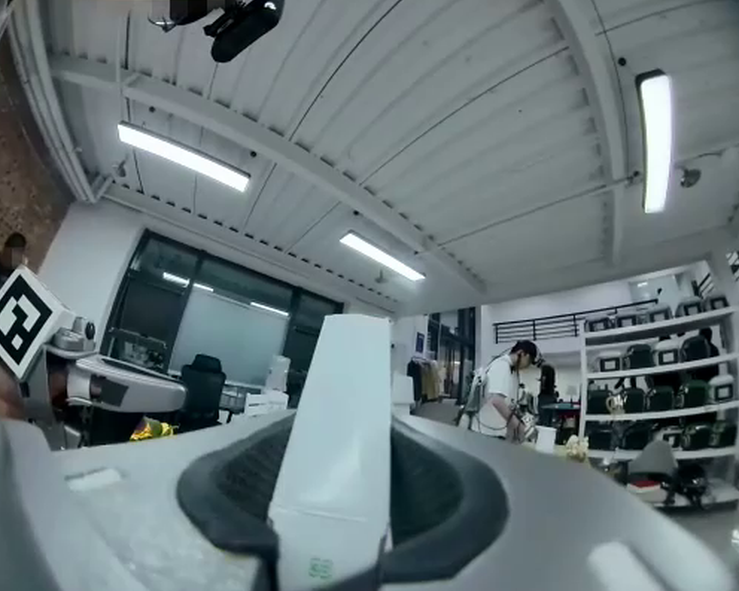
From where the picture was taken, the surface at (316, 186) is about 2.07 m away.
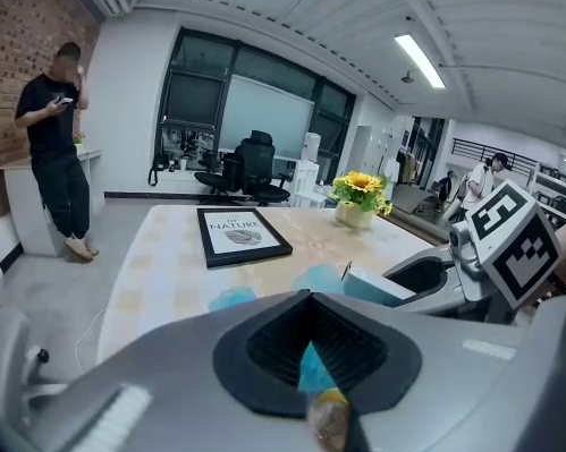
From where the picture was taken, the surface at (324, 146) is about 3.55 m away.
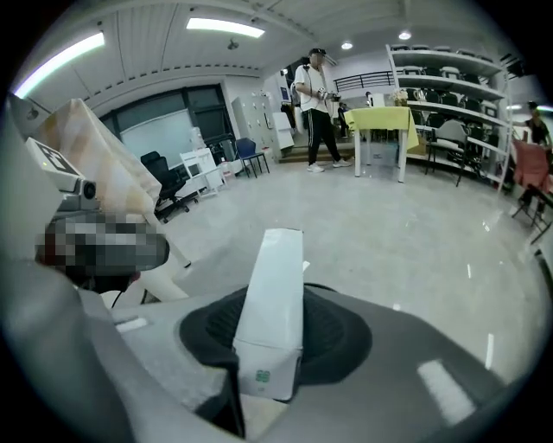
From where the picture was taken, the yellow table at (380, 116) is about 0.86 m away.
